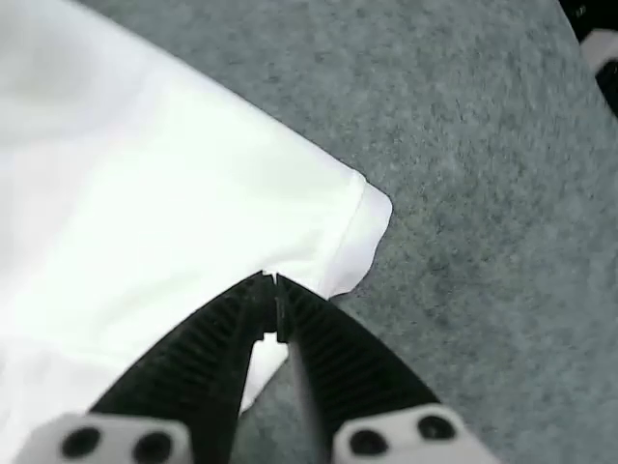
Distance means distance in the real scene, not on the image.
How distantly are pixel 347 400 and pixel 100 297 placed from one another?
14.6 centimetres

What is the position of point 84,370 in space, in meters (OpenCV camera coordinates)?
(-0.098, 0.064, 0.196)

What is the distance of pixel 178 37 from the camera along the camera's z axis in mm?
190

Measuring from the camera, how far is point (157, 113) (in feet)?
0.625

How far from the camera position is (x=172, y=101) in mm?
192

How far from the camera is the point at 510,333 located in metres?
0.268

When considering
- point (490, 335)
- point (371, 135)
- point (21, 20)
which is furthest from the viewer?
point (490, 335)

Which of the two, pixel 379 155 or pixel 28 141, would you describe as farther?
pixel 379 155

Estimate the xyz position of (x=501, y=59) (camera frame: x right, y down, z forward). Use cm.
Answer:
(10.7, -9.1, 23.9)

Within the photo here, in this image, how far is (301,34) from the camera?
20.5 centimetres

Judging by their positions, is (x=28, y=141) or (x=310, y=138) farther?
(x=310, y=138)

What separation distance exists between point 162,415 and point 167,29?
0.537 feet

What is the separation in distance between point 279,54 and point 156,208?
90mm

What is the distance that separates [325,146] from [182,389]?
0.151 m

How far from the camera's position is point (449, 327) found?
0.253 metres

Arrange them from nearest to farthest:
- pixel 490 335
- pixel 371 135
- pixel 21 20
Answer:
pixel 21 20
pixel 371 135
pixel 490 335

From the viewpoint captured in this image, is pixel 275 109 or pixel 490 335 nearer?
pixel 275 109

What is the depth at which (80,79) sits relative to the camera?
18.0 centimetres

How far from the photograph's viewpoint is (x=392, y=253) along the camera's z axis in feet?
0.774

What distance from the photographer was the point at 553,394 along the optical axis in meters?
0.287

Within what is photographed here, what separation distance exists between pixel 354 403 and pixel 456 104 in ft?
0.635

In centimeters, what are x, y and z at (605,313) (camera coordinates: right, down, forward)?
(20.0, 5.7, 29.1)
